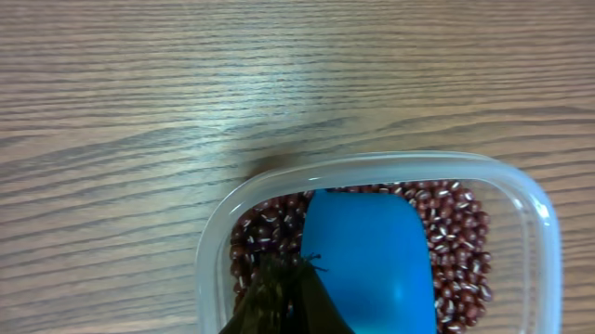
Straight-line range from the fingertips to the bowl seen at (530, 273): 12.2 centimetres.
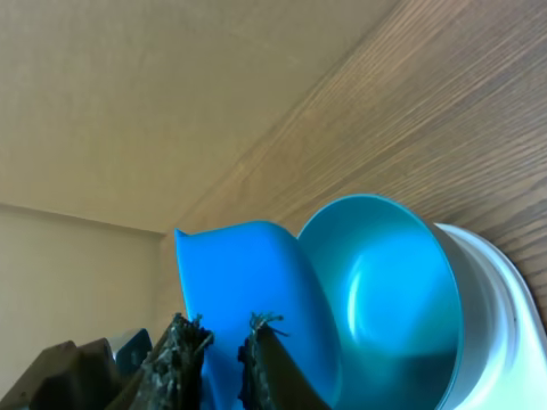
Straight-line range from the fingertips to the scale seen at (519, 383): 24.4 centimetres.
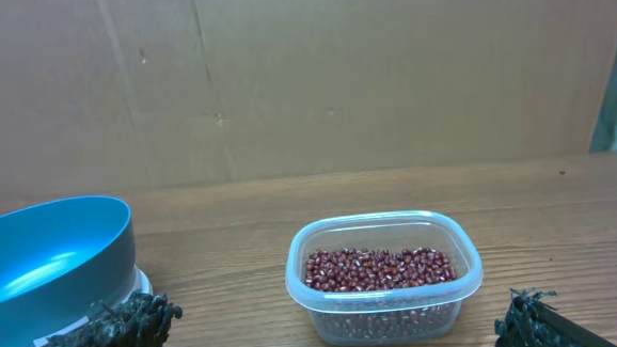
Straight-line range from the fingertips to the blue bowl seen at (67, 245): 40.1 centimetres.
